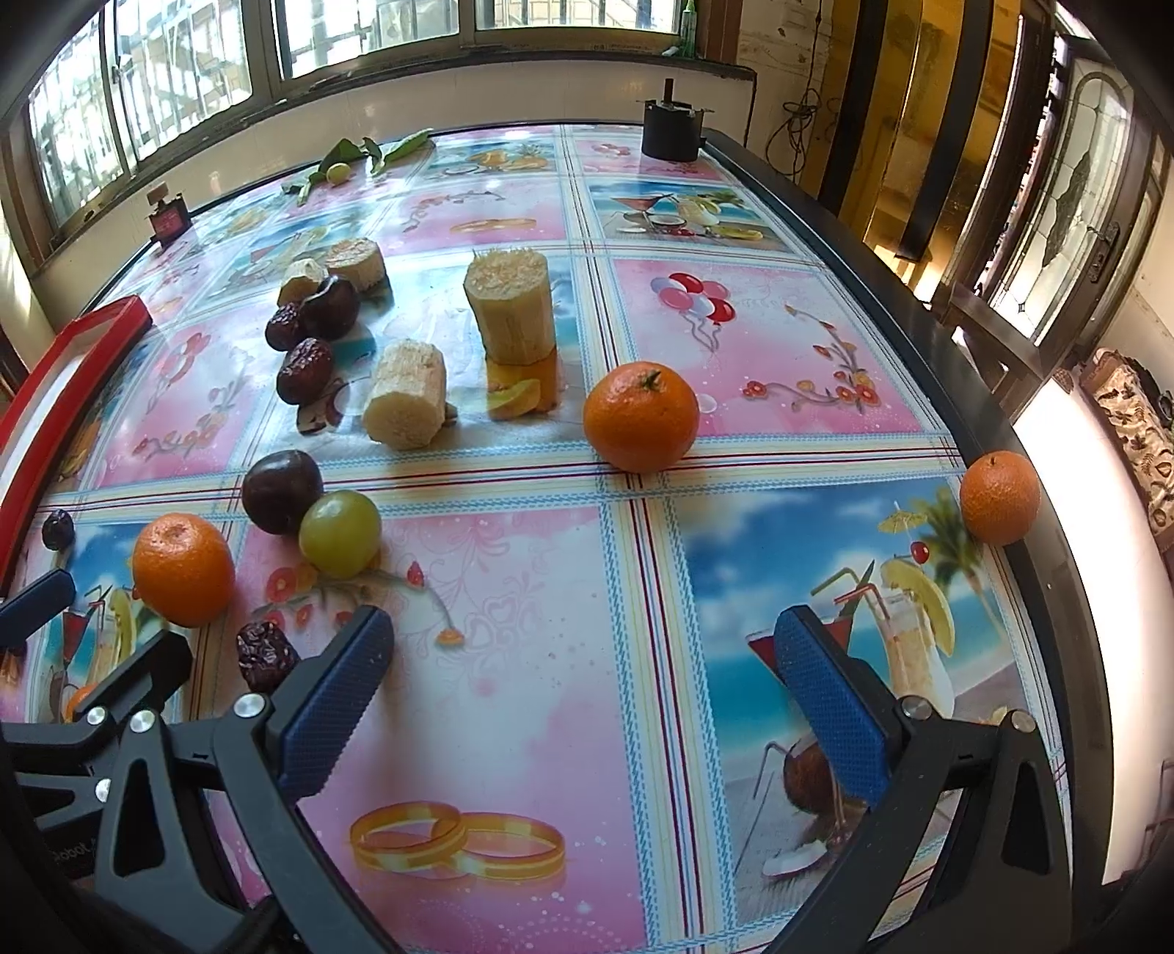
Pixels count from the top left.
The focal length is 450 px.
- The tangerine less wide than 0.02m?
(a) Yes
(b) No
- (b)
